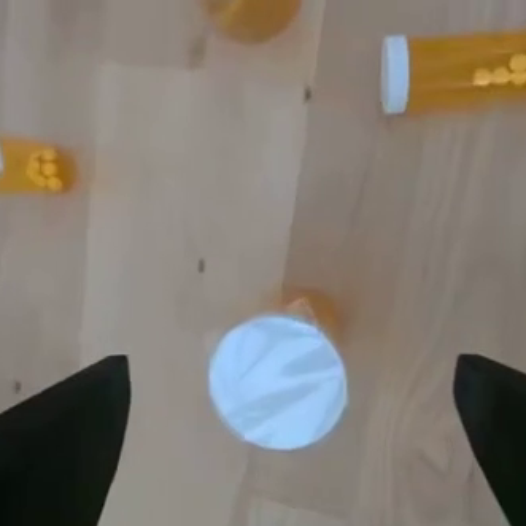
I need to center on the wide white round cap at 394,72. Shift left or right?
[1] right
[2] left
1
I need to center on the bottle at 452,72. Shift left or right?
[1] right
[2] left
1
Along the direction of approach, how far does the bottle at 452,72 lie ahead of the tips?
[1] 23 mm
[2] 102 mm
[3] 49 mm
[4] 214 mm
2
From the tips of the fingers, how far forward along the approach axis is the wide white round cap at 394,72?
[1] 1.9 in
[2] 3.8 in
2
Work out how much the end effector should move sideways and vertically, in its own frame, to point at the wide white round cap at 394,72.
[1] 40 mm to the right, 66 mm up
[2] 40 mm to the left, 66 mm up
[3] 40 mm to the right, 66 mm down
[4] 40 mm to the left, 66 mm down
1
